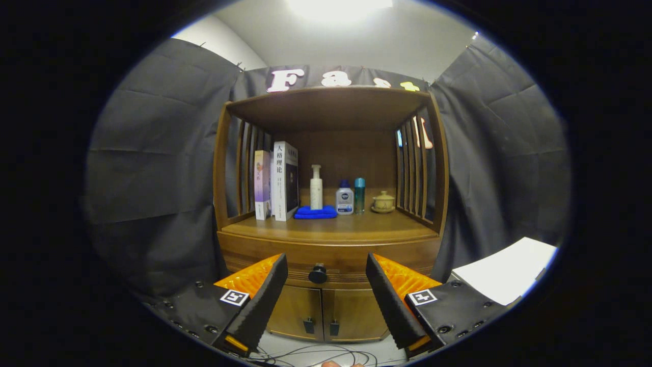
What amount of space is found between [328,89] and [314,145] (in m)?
0.35

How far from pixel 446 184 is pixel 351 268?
0.29m

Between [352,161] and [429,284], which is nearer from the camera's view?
[429,284]

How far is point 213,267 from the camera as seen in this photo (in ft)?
2.27

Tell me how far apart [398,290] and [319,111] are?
1.702 feet

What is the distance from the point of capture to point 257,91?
1.02 m

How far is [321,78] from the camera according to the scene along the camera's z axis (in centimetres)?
117.6

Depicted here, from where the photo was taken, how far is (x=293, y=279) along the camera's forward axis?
1.068ft

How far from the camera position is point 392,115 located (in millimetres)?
471

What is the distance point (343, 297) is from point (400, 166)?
0.55 meters

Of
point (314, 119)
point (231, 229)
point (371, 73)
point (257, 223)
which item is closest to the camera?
point (231, 229)

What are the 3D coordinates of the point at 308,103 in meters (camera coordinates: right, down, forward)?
(-0.059, -0.272, 0.395)

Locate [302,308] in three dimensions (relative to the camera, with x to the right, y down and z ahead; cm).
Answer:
(-7.4, 35.5, 32.5)

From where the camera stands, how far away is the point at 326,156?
2.188 ft

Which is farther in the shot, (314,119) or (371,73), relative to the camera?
(371,73)

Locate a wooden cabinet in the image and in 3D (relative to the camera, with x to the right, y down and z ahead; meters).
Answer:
(329, 239), at (-0.001, 0.117, 0.332)

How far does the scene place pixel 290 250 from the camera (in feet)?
1.07

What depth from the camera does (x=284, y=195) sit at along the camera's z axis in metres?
0.48
